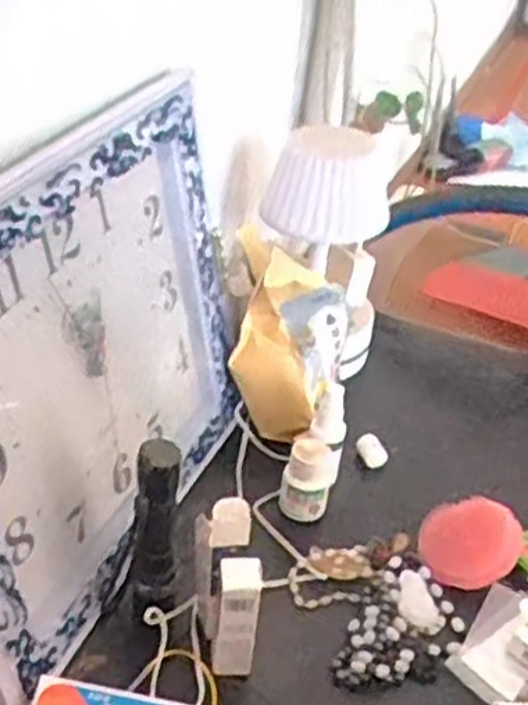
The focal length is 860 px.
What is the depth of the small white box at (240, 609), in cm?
57.5
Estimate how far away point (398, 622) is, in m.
0.609
